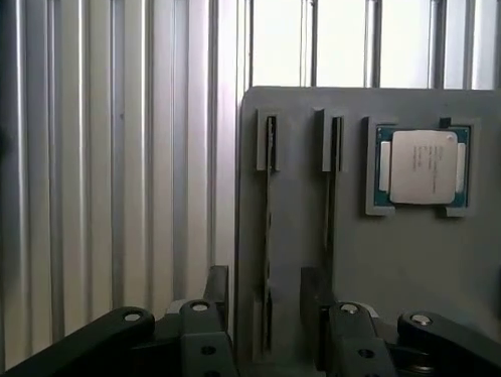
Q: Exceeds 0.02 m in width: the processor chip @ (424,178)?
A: yes
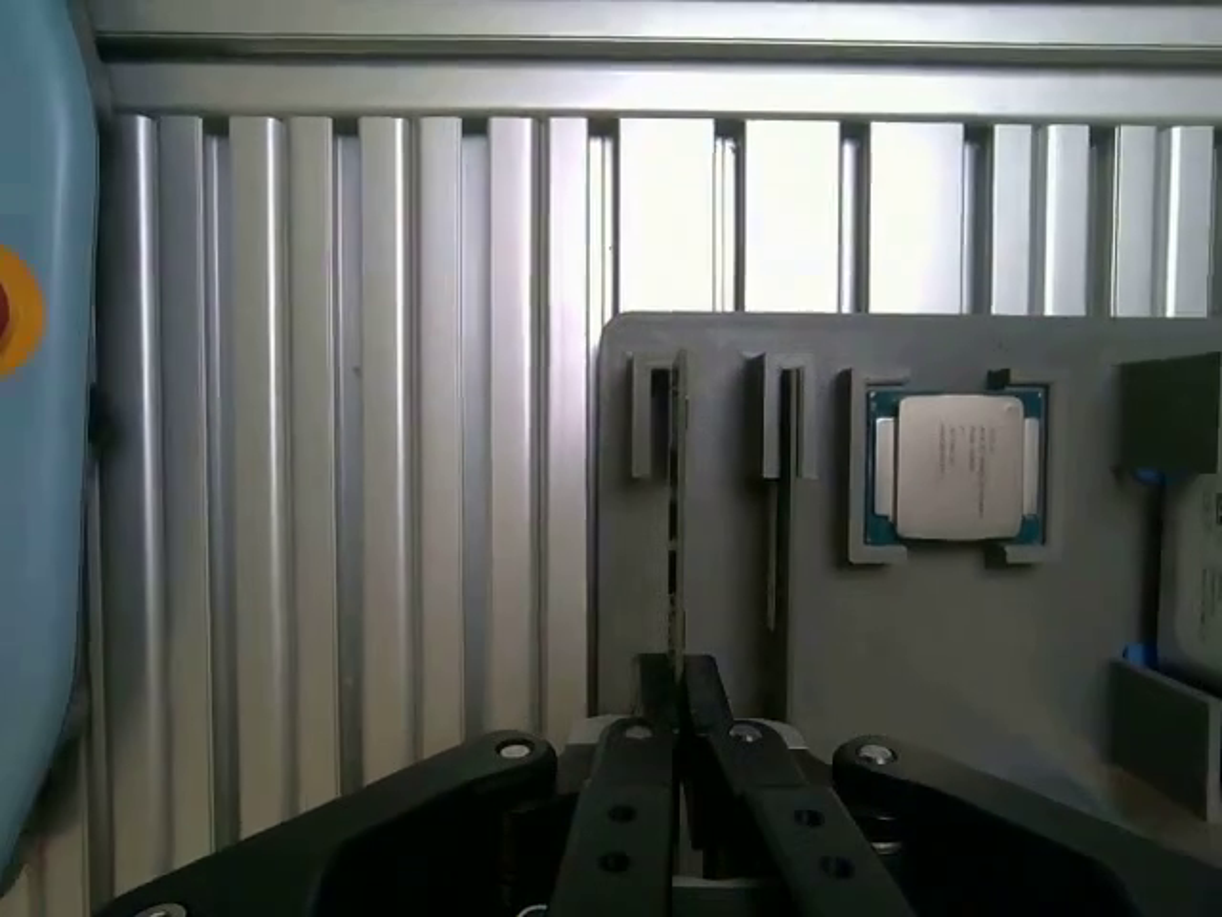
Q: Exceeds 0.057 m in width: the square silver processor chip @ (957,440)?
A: no
